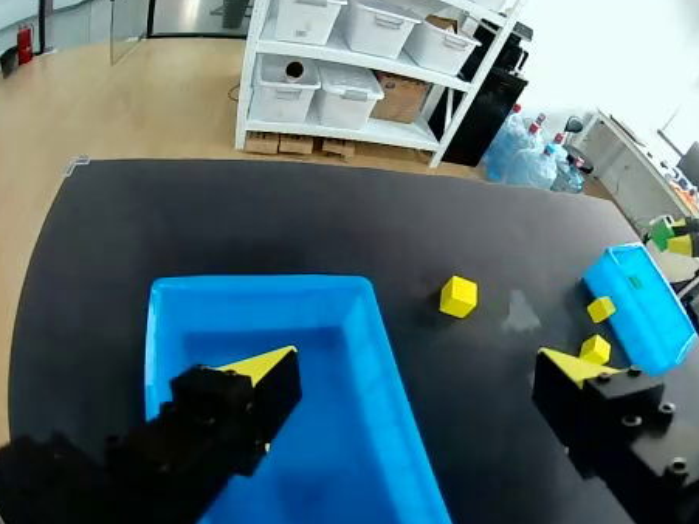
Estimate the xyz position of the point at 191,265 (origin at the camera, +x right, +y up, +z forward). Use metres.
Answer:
(-0.159, -0.007, 0.300)

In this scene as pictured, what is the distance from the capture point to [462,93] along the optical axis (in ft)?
4.92

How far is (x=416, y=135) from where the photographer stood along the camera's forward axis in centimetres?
166.3

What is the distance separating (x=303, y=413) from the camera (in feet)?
0.81

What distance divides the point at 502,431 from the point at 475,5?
1540mm

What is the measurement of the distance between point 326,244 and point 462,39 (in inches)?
54.72

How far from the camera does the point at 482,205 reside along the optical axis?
0.48 meters

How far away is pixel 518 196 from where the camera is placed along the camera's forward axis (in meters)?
0.53

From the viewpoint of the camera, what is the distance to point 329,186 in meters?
0.41

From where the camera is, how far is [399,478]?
209mm

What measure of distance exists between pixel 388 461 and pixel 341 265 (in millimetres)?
199

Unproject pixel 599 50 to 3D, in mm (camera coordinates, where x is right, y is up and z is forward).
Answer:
(1928, 1714, 1627)

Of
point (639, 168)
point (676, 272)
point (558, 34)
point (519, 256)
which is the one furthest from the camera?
point (639, 168)

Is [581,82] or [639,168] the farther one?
[639,168]

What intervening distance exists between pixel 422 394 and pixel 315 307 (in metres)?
0.13

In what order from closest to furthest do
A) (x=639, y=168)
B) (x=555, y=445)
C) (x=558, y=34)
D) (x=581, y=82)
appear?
(x=555, y=445), (x=558, y=34), (x=581, y=82), (x=639, y=168)

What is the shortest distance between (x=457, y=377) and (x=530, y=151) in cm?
167.6

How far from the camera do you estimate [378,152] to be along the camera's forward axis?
1729mm

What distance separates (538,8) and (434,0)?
869mm

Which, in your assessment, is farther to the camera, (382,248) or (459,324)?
(382,248)

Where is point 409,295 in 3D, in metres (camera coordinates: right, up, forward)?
(0.064, -0.036, 0.344)

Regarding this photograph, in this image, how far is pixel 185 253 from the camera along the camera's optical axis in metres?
0.30

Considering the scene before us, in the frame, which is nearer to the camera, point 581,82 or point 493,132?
point 493,132
